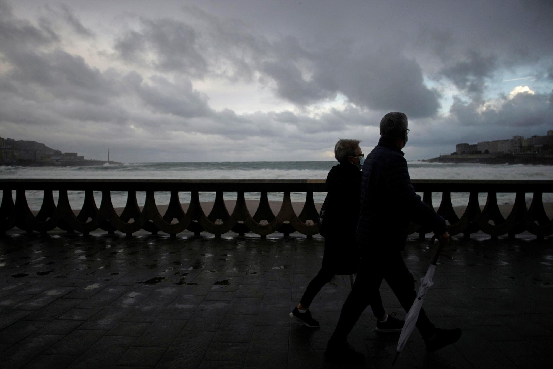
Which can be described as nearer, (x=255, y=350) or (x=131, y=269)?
(x=255, y=350)

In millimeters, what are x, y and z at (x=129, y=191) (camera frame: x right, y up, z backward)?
(-2943, -133, -7141)

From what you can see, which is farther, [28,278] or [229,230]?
[229,230]

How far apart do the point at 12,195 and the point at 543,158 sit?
17.0 metres

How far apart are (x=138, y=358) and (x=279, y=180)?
4722mm

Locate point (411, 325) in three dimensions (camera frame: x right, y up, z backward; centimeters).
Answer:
(90, -94, -238)

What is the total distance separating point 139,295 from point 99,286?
26.3 inches

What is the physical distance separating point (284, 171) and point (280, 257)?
3687 centimetres

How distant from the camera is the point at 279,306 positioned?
11.6 feet

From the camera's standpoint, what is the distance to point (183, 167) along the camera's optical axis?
172 feet

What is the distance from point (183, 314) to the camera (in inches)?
131

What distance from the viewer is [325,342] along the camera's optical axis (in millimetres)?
2826

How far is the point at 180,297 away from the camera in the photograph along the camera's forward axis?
148 inches

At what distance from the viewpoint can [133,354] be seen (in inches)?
103

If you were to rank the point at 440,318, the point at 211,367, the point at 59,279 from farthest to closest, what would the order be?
the point at 59,279 → the point at 440,318 → the point at 211,367

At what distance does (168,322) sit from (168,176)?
34.7m

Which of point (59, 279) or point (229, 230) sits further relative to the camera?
point (229, 230)

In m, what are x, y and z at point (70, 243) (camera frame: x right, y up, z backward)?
(-3.67, -1.05, -6.35)

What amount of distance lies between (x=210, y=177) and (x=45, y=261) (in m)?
28.4

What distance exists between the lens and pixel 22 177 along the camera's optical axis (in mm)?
29625

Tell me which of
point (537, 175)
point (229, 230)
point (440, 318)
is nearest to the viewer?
point (440, 318)

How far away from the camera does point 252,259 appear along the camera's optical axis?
532 cm

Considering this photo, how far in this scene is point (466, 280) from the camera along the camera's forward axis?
4.30 meters
